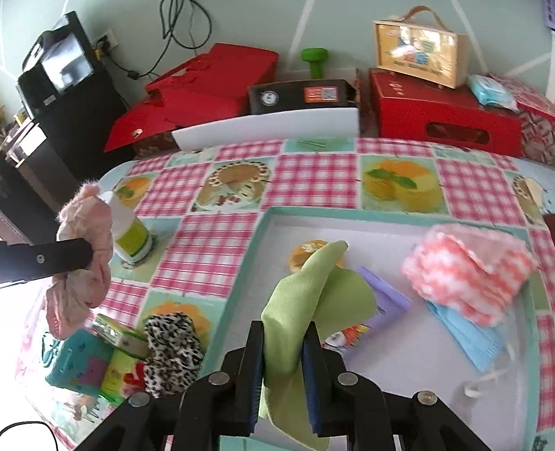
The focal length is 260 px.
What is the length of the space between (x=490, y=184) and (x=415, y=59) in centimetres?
34.5

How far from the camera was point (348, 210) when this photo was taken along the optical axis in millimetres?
271

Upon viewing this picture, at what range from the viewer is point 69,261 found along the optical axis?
11.6 centimetres

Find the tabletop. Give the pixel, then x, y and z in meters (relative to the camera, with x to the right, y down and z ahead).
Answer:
[317, 181], at (0.055, -0.062, 0.354)

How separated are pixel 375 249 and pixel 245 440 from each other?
0.225m

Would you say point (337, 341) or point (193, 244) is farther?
point (193, 244)

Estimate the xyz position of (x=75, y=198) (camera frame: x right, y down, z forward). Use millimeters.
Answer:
(-138, -24, 140)

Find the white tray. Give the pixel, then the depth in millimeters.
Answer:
(403, 363), 177 millimeters

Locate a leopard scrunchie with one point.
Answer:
(172, 342)

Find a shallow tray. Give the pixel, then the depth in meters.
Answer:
[258, 258], 0.277 meters

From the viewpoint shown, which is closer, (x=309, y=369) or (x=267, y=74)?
(x=309, y=369)

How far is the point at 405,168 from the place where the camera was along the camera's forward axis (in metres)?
0.335

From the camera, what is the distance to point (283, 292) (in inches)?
4.41

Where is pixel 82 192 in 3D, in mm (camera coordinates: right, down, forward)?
(-131, -27, 141)

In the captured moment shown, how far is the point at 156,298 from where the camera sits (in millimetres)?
287

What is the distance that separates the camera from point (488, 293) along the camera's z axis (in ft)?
0.513

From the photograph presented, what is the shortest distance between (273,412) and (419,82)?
645mm

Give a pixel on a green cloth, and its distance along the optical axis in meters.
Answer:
(309, 296), 0.109 meters

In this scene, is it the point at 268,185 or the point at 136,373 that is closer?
the point at 136,373

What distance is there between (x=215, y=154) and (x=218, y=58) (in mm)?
328

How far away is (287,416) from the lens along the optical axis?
0.319 feet

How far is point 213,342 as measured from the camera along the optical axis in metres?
0.204
